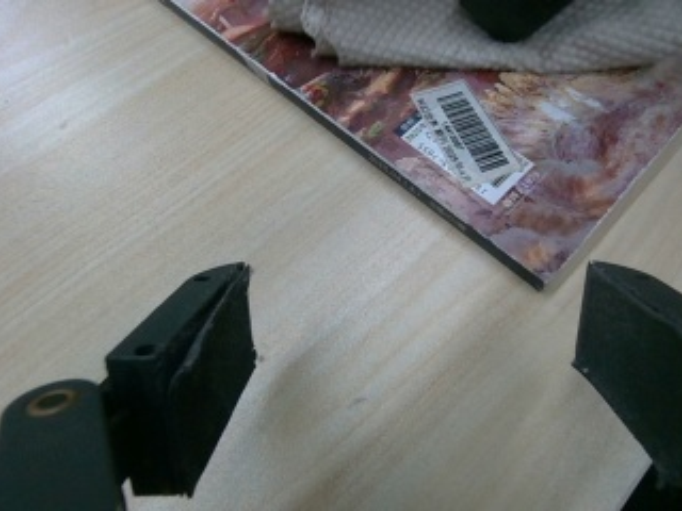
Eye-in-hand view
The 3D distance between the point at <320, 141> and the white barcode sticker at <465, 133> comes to 46 mm.
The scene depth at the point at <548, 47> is 147 mm.
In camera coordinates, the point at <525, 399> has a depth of 110 mm.
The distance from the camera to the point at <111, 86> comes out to 171 mm.
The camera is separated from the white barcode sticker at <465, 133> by 141 mm.
